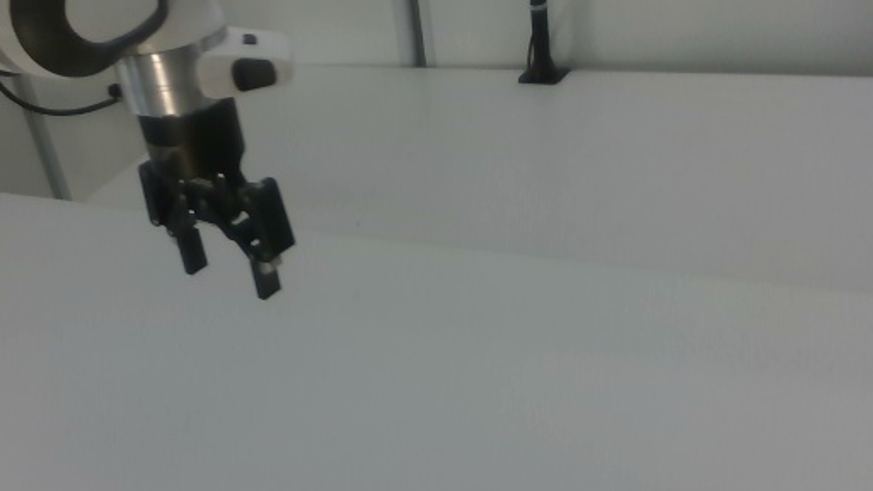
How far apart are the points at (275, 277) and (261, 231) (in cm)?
5.6
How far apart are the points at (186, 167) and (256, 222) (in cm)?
6.7
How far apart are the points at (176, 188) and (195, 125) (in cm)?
8.9
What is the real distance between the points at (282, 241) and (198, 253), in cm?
12.0
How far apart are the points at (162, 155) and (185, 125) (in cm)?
3.4
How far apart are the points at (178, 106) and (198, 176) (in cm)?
6.0
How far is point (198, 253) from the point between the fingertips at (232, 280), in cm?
4.6
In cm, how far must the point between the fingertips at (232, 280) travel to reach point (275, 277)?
5.9
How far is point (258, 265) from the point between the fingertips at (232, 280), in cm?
5.9
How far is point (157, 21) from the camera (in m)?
0.70
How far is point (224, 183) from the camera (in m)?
0.80
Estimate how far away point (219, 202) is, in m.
0.81
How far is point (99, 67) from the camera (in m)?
0.68
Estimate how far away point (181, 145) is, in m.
0.77
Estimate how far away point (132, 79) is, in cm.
74.7
